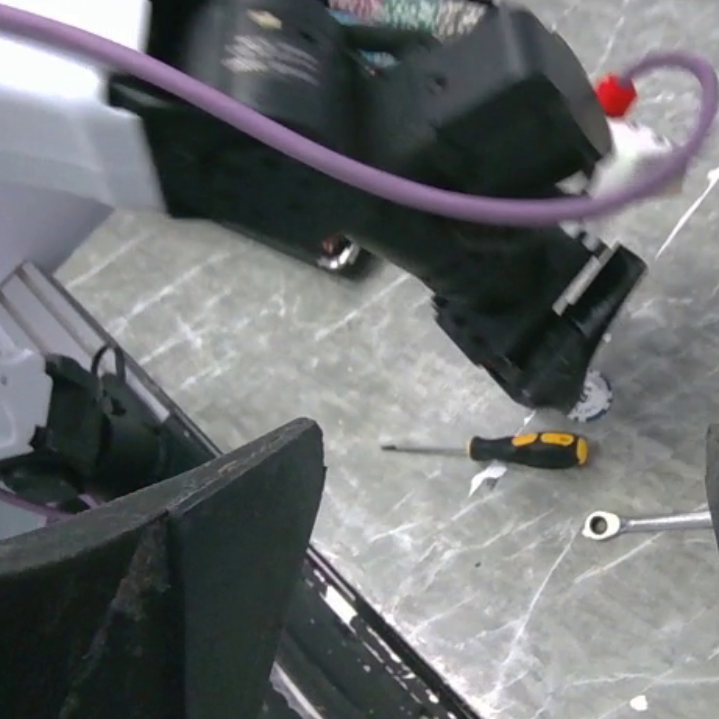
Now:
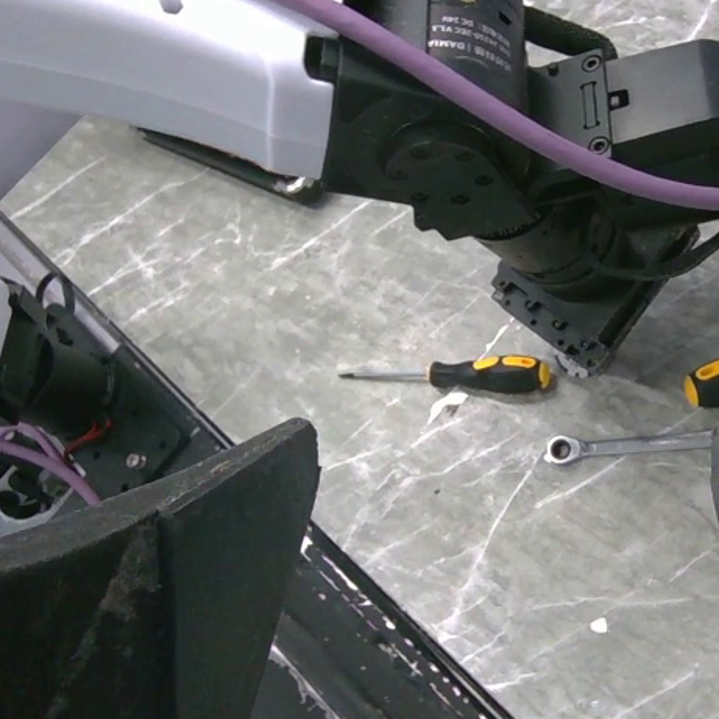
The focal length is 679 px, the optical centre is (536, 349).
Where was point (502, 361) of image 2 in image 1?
[541, 437]
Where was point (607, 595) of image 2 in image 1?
[646, 671]
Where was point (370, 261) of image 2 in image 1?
[410, 334]
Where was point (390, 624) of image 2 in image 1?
[433, 698]
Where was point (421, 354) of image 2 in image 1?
[461, 428]
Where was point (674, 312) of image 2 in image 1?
[707, 388]
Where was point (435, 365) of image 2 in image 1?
[476, 440]
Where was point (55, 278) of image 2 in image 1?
[110, 347]
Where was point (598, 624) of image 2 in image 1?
[638, 702]
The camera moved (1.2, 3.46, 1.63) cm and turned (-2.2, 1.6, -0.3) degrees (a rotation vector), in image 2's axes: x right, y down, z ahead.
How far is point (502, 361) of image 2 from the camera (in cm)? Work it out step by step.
In image 1: (541, 437)
Lens distortion: small
With the camera's turn undone = (541, 437) rotated by (2.2, -1.6, 0.3) degrees = (522, 411)
Shift in y = 411 - 361 = 50 px
Pixels from centre = 411 - 349 = 62 px
Depth = (focal length * move down - pixels from centre * move ahead) / shift = (679 * 3.46 - 62 * 1.63) / 50 = (2349.34 - 101.06) / 50 = 2248.28 / 50 = 45.0 cm
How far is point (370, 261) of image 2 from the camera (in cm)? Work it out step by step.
In image 1: (410, 334)
Lens distortion: small
With the camera's turn undone = (410, 334) rotated by (2.2, -1.6, 0.3) degrees = (390, 307)
Shift in y = 307 - 261 = 46 px
Pixels from centre = 307 - 349 = -42 px
Depth = (focal length * move down - pixels from centre * move ahead) / shift = (679 * 3.46 - (-42) * 1.63) / 46 = (2349.34 - (-68.46)) / 46 = 2417.8 / 46 = 52.6 cm
